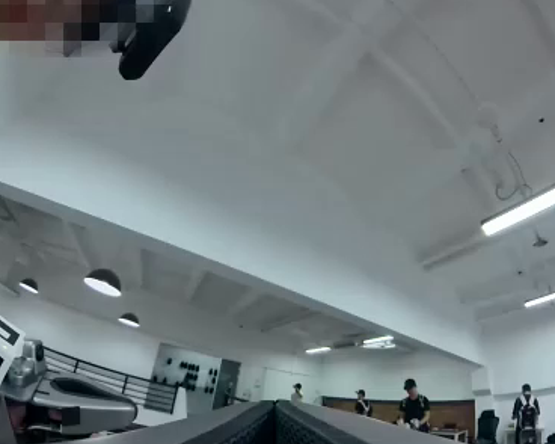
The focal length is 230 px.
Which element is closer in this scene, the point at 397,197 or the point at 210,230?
the point at 210,230

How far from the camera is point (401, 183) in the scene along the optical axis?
2.627 metres

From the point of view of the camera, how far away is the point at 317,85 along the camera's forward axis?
2.107 metres

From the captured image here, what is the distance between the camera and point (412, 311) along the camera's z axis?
8.323ft

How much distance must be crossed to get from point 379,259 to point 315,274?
3.758 feet

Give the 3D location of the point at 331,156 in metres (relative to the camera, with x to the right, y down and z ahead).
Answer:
(0.595, -0.756, 2.615)

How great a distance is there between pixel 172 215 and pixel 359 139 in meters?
1.984

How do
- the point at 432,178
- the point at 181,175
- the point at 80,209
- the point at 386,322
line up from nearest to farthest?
1. the point at 80,209
2. the point at 181,175
3. the point at 386,322
4. the point at 432,178

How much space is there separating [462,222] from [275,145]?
2.679 metres

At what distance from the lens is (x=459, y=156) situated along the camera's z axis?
2.191 metres

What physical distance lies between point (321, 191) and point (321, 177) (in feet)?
0.706

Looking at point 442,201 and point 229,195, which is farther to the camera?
point 442,201

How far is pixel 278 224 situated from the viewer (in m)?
2.082

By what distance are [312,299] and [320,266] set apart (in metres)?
0.356

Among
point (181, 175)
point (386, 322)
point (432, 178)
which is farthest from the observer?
point (432, 178)

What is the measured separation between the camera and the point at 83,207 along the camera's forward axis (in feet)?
4.267

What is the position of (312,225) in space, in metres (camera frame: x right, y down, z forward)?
(0.357, 0.032, 2.319)

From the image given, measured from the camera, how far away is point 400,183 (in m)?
2.631

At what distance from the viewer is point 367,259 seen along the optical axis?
2538 millimetres

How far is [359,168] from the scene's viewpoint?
2633mm

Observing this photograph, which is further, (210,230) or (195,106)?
(195,106)

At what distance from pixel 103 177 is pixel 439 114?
2948 millimetres

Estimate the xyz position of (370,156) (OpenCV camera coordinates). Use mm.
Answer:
(1015, -763, 2507)
